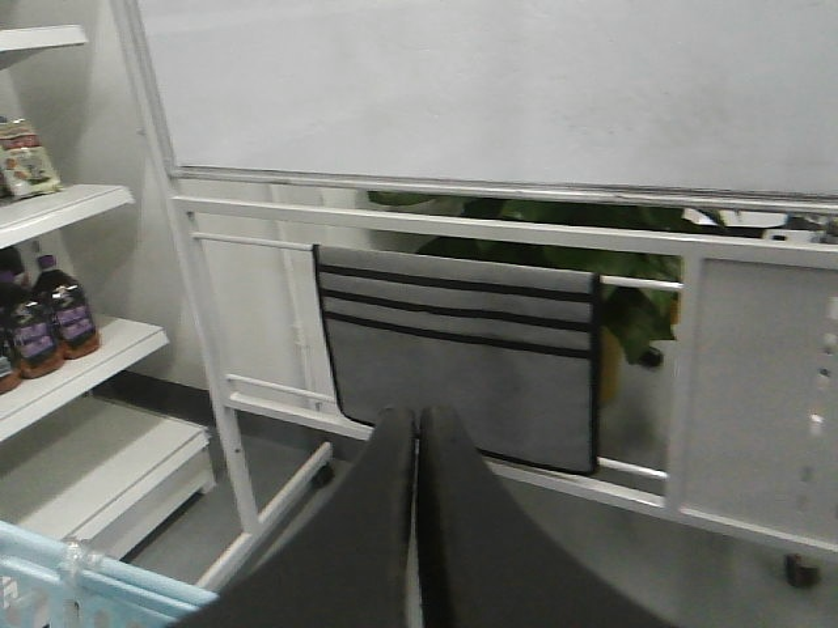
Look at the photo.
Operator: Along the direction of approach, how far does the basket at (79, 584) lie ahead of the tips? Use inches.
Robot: Estimated 5 inches.
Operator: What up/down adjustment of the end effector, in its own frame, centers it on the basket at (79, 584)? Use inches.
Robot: Go 6 inches down.
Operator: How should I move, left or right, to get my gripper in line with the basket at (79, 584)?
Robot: Left, I think.
